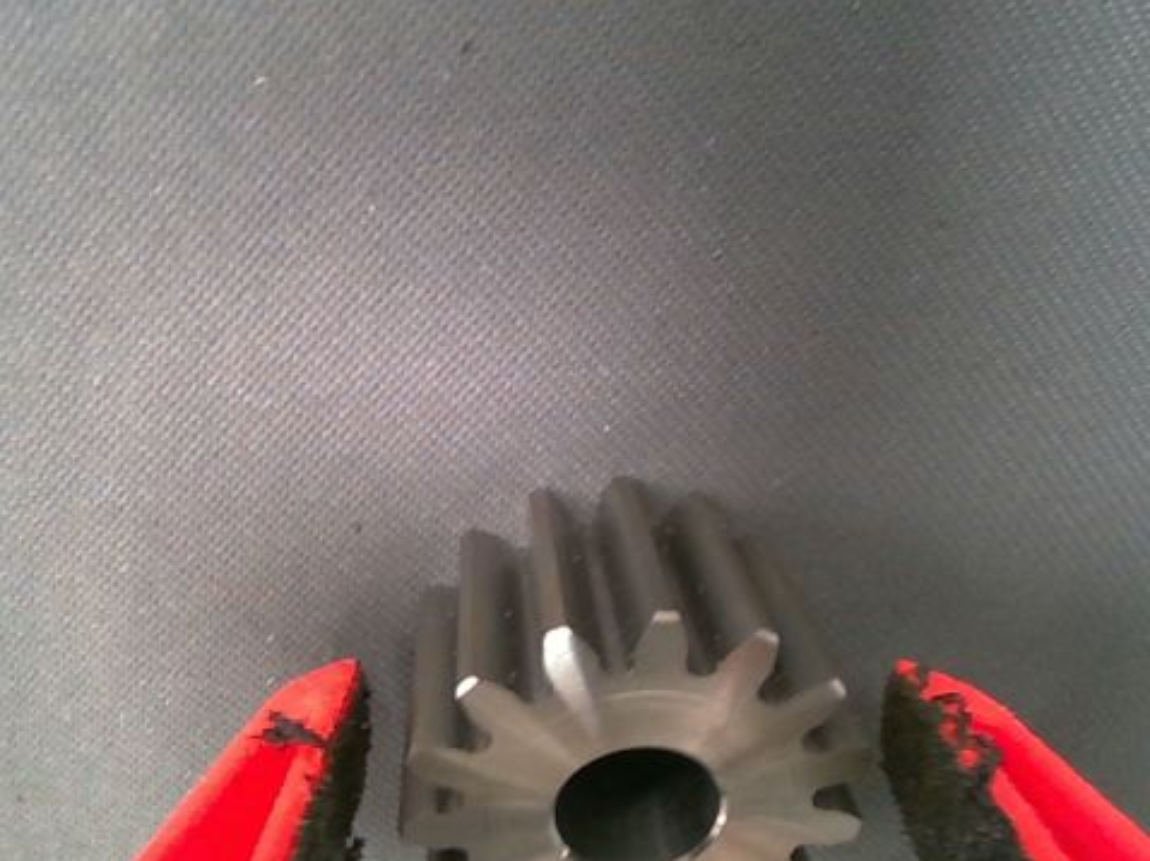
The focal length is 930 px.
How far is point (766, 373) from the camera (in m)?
0.093
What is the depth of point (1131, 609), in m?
0.108
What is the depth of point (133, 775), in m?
0.107
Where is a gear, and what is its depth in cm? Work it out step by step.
Position in the image: (568, 761)
Edge pixels: (413, 703), (864, 746)
Size in the image = sqrt((864 - 413)^2 + (746 - 703)^2) = 453 px
Physical size: about 4.0 cm
Distance from the camera = focal length * physical size / size in the image = 930 * 4.0 / 453 = 8.2 cm
